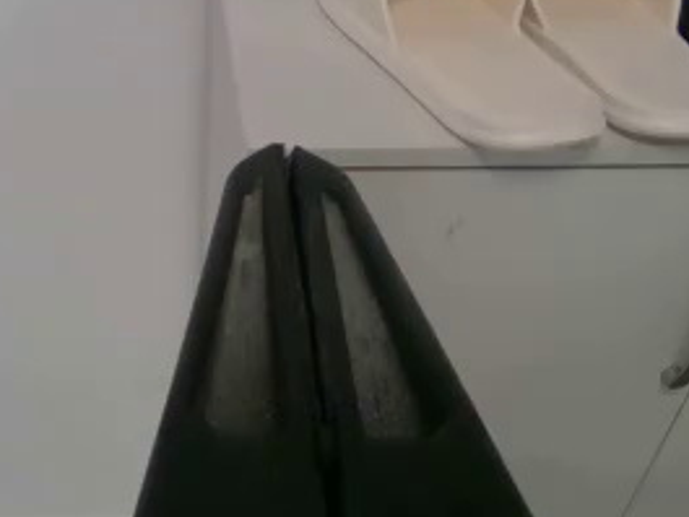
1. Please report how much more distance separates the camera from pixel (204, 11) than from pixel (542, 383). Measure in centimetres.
roughly 10.1 cm
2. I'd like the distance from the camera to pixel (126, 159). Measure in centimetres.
roughly 57.2 cm
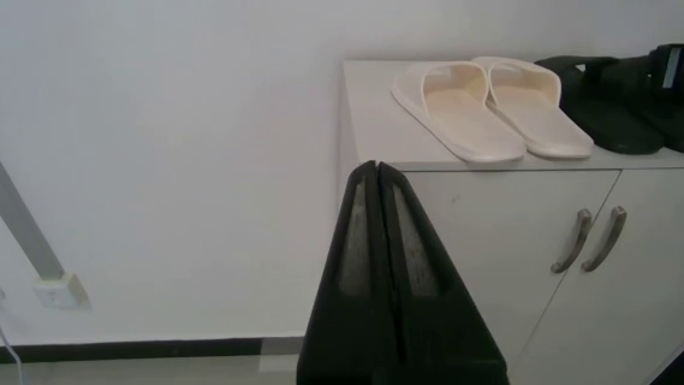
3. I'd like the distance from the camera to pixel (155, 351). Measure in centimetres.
roughly 81.2 cm
